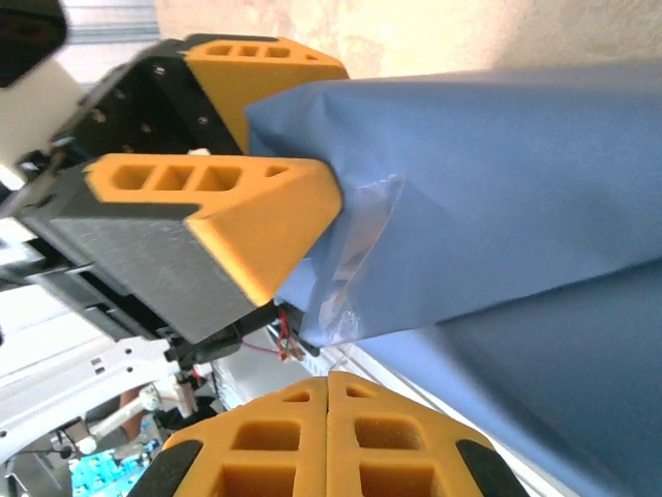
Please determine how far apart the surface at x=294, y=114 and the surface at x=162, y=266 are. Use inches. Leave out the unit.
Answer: 2.2
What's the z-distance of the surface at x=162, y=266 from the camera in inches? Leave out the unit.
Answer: 4.0
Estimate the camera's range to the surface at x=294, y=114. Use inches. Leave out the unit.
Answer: 4.6
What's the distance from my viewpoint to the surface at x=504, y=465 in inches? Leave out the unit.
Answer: 2.3
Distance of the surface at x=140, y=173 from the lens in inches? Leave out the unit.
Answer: 4.2
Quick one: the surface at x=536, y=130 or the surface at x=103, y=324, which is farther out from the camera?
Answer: surface at x=103, y=324
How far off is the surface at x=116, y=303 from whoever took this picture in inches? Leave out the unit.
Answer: 5.0
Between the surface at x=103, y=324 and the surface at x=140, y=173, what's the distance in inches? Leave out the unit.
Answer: 2.5
